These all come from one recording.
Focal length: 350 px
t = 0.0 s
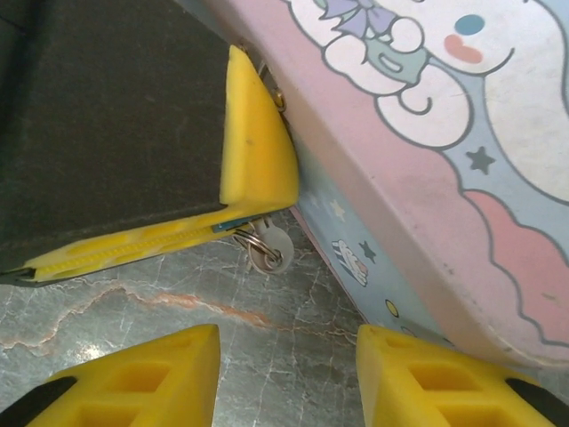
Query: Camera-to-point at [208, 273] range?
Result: 16.0 centimeters.
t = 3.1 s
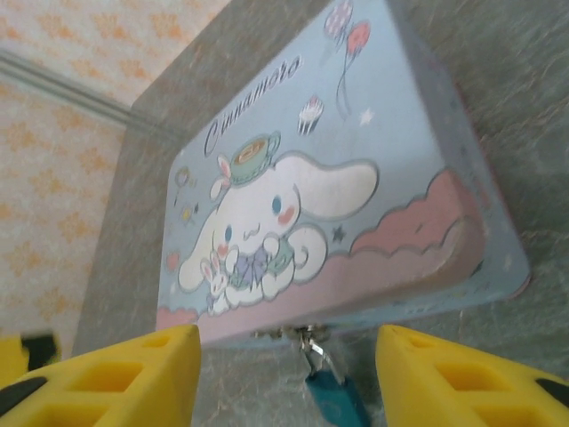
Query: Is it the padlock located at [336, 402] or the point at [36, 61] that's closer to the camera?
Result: The padlock located at [336, 402].
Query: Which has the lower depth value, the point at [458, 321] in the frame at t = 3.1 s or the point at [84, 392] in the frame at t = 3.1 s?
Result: The point at [84, 392] in the frame at t = 3.1 s.
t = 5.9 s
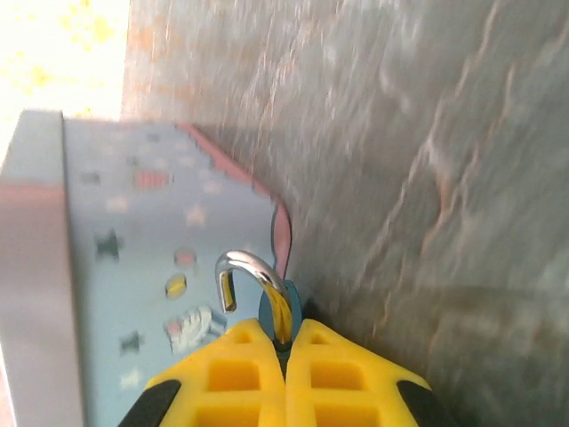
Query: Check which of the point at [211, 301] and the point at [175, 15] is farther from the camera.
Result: The point at [175, 15].
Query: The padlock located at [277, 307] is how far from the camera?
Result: 8.4 centimeters.
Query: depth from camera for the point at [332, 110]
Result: 8.9 centimeters.
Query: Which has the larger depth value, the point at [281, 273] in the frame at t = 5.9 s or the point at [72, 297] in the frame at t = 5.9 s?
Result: The point at [281, 273] in the frame at t = 5.9 s.
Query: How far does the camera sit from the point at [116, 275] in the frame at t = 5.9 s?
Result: 8.4 centimeters.
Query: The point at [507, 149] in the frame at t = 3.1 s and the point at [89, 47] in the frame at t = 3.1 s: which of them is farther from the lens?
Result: The point at [89, 47] in the frame at t = 3.1 s.
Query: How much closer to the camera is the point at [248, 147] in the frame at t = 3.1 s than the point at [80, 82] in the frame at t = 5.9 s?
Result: 24.1 centimeters.
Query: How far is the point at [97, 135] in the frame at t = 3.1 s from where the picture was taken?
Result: 72.0 centimeters.
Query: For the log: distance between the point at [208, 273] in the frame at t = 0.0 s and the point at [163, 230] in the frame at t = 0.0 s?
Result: 9.1 centimeters.
